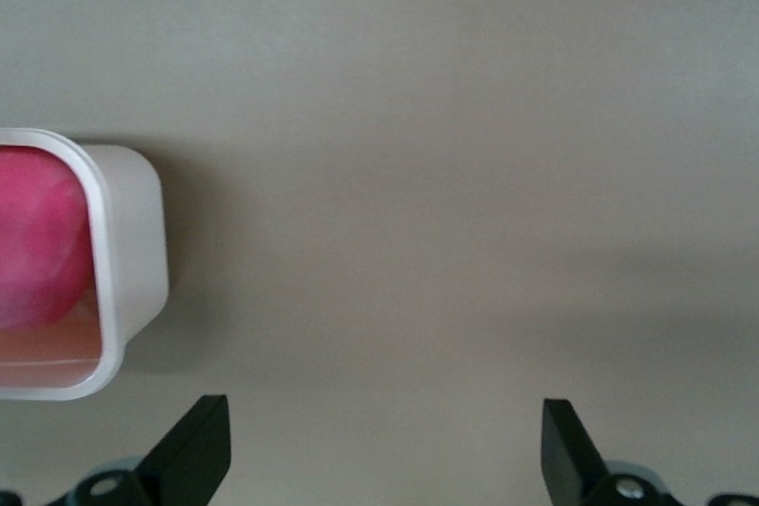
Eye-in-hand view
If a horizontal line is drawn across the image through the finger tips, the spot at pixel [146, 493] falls below it.
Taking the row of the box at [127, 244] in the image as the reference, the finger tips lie below it.
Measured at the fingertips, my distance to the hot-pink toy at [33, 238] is 40.5 cm.
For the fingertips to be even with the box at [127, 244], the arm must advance 31.0 cm.
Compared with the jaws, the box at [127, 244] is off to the left.
